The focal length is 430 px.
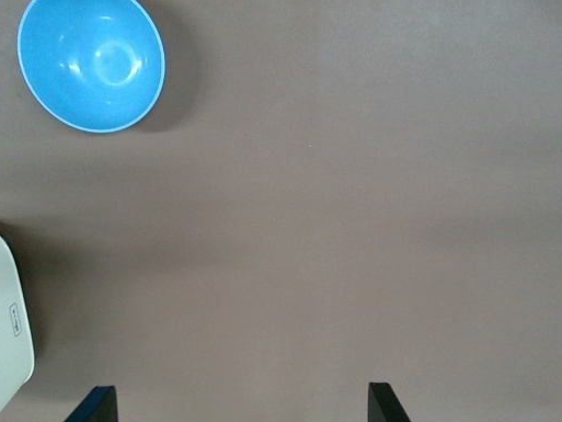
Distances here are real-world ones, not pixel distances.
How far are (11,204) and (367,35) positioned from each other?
0.447 meters

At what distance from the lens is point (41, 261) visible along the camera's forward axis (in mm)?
512

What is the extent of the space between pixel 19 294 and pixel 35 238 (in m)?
0.070

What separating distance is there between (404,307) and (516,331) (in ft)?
0.546

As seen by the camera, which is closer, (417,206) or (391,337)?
(417,206)

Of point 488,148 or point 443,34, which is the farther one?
point 488,148

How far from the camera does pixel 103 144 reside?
0.477m

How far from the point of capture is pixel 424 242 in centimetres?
53.3

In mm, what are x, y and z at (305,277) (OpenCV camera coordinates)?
(30, 85, 538)

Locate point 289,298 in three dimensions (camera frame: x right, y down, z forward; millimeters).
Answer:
(11, 113, 545)

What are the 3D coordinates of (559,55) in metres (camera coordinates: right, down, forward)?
(0.306, -0.171, 0.478)

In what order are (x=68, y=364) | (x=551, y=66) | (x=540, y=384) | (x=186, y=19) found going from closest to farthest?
(x=186, y=19) < (x=551, y=66) < (x=68, y=364) < (x=540, y=384)

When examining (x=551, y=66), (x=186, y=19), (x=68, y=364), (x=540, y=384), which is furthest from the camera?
(x=540, y=384)

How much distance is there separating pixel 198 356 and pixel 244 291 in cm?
11.8

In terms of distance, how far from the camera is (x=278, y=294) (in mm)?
542

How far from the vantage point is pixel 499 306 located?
1.856 ft

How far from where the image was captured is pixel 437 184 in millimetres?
513

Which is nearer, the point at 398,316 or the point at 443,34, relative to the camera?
the point at 443,34

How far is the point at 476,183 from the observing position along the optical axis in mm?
515

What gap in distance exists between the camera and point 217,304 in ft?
1.775

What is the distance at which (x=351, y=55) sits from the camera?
1.528ft

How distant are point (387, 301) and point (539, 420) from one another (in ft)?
1.067

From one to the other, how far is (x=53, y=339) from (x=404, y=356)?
475 mm
